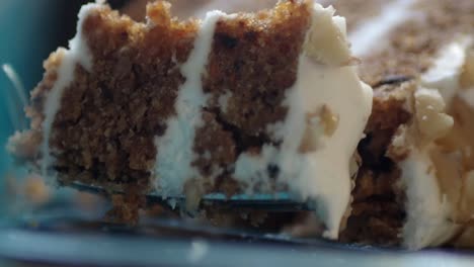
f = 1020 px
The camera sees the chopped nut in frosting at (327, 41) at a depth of 29.6 centimeters.
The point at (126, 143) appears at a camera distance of 31.4 centimeters.
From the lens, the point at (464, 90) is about 34.5 centimeters away.
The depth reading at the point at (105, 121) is 31.7 centimeters.
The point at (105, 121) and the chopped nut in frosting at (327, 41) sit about 7.4 centimeters from each other.
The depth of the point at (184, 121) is 30.9 centimeters.
